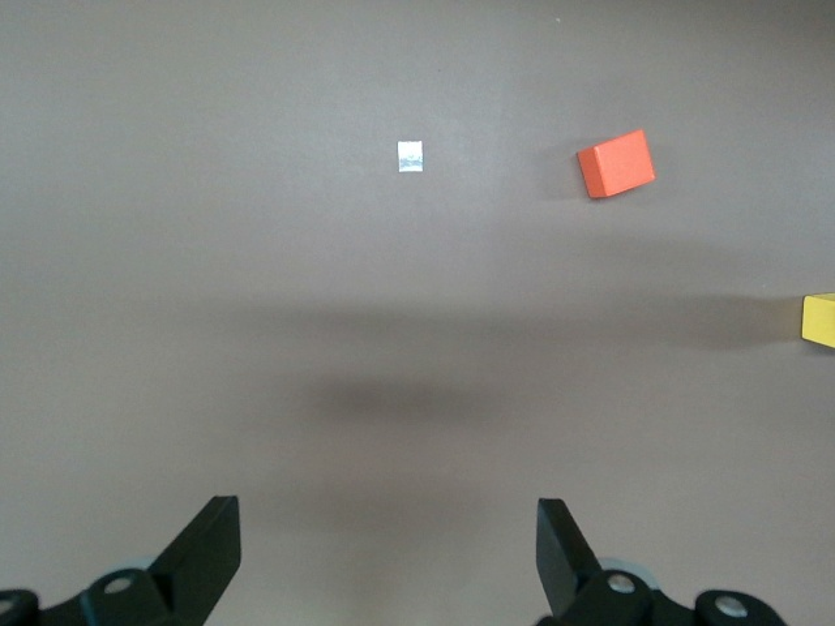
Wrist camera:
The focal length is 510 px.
Sweeping your gaze up the frame from its lower edge, which would you notice first, the small deep red matte cube @ column 616, row 166 or the yellow block @ column 816, row 316?
the yellow block
Seen through the back of a slide of this image, which side holds the yellow block @ column 816, row 316, left or right?
left
Trimming one side off the image so that the small deep red matte cube @ column 616, row 166 stays in, which side goes, the right or left?
left
